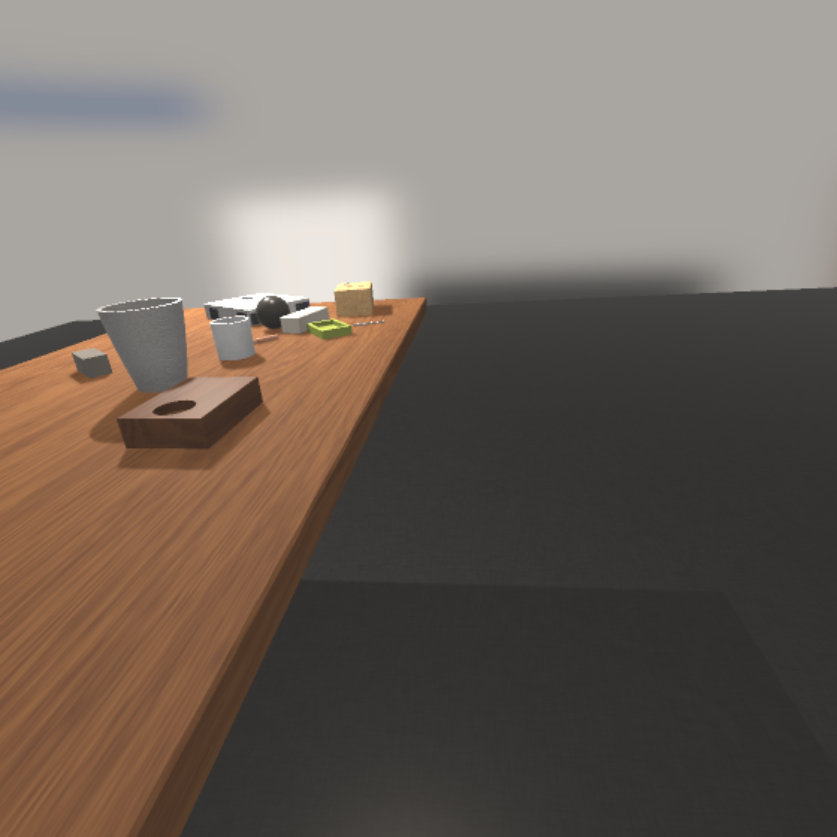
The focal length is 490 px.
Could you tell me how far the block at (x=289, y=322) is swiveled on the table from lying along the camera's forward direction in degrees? 23°
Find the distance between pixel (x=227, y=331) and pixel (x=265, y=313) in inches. 6.3 in
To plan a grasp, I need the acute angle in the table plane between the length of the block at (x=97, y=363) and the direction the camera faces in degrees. 44°
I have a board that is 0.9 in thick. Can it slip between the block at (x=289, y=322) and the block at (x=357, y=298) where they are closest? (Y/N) Y
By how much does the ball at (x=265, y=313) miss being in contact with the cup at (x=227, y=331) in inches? 4.3 in
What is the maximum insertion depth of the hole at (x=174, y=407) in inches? 0.4 in
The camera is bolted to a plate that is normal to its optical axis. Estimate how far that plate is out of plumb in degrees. 23°
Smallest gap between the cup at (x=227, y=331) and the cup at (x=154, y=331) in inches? 2.5 in
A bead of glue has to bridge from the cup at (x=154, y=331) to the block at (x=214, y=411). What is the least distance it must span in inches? 2.5 in
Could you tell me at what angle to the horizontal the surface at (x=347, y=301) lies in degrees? 90°
